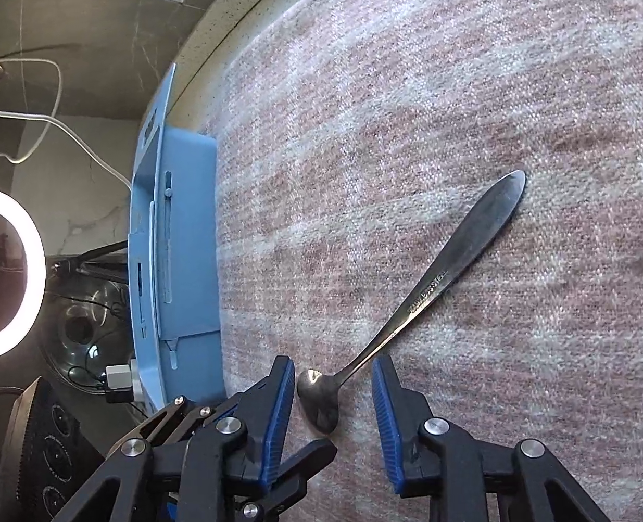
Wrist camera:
Point (415, 36) appears at a camera distance of 10.9 cm.
The distance between the camera and point (333, 252) comes out to 14.8 cm.
The scene depth at point (167, 400) is 21.4 cm.
Point (359, 123) sits deeper in the scene than point (529, 430), by 5.6 cm.
Point (517, 286) appears at a camera distance of 8.6 cm.
